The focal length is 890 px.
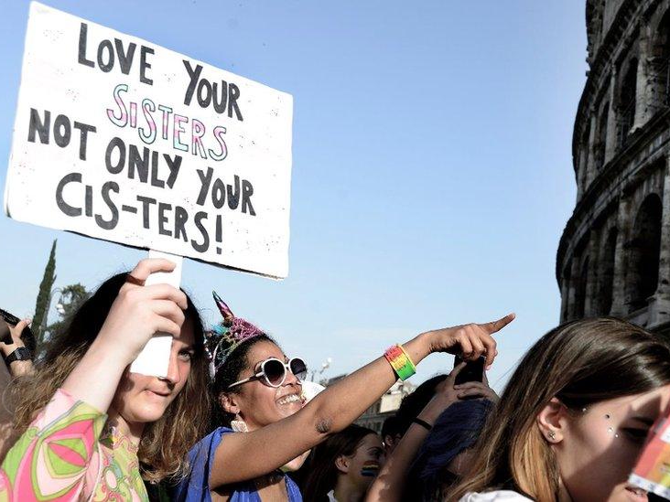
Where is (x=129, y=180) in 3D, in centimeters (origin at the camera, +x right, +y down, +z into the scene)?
(-67, -23, 293)

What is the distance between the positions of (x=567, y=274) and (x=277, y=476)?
25.2 meters

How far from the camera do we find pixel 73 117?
2.85m

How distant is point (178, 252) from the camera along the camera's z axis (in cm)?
298

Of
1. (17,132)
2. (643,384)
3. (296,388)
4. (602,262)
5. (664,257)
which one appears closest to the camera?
(643,384)

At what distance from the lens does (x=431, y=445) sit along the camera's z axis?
10.1 ft

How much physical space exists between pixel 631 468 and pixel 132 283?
1394mm

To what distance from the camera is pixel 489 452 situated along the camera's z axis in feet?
7.59

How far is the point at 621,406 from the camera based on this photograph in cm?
217

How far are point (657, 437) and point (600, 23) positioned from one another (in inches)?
1066

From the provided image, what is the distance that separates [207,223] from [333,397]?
29.6 inches

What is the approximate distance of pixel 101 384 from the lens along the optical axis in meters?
2.19

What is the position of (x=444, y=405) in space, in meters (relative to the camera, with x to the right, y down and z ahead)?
(0.39, 0.56, 3.19)

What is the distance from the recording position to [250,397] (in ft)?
13.0

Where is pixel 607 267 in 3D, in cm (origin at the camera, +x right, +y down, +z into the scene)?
(683, 41, 2224)

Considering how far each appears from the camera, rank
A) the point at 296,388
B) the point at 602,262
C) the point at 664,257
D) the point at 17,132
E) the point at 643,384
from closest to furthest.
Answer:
the point at 643,384
the point at 17,132
the point at 296,388
the point at 664,257
the point at 602,262

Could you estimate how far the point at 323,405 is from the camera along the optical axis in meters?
3.14

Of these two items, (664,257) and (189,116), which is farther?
(664,257)

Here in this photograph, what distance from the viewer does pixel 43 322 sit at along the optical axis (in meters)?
42.8

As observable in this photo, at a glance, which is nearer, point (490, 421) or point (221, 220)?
point (490, 421)

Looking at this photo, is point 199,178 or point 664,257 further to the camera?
point 664,257

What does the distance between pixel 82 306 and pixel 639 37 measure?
816 inches

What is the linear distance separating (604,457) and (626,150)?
19172 mm
